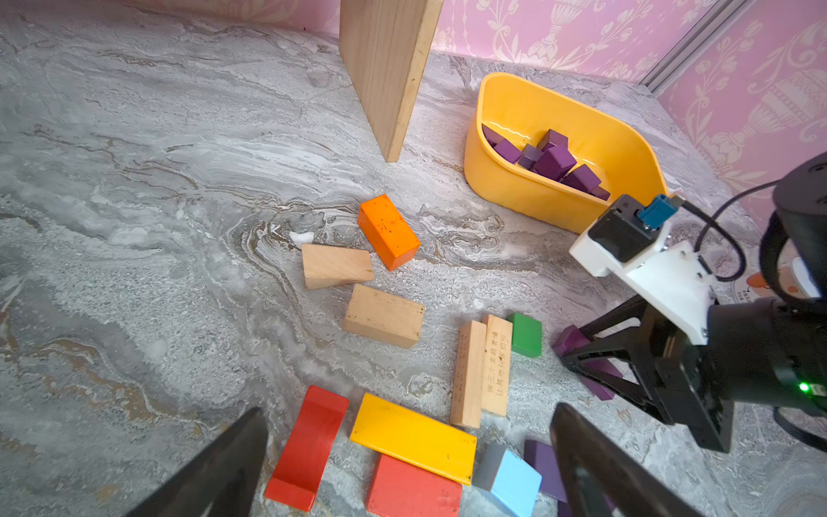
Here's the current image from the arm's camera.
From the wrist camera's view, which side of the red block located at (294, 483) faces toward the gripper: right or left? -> right
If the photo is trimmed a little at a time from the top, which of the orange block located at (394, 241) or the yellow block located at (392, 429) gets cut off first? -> the orange block
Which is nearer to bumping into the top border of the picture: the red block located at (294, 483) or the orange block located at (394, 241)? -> the orange block
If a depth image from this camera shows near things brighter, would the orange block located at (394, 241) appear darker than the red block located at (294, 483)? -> yes
